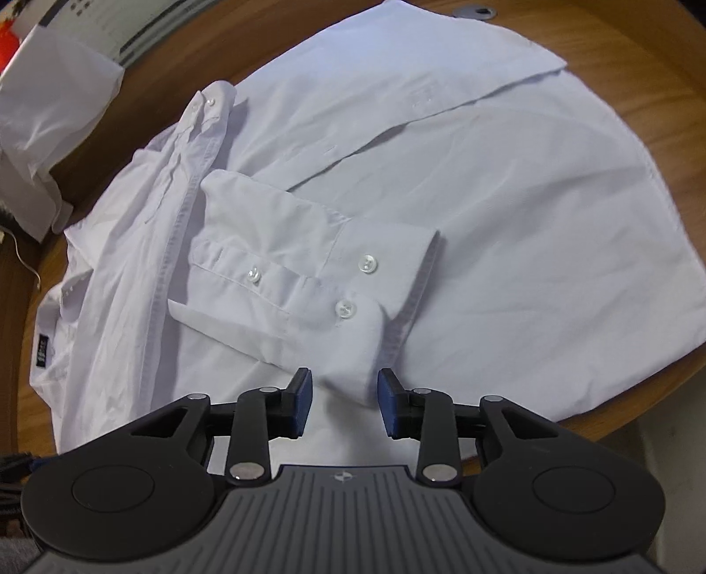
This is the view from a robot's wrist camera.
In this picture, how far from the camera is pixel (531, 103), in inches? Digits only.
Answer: 7.4
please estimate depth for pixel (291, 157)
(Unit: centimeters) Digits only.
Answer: 26.0
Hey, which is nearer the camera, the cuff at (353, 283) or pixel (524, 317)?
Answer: pixel (524, 317)
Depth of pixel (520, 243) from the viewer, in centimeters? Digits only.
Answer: 16.3
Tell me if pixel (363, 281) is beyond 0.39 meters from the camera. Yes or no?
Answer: no
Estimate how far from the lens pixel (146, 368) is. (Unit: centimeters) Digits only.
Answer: 24.6
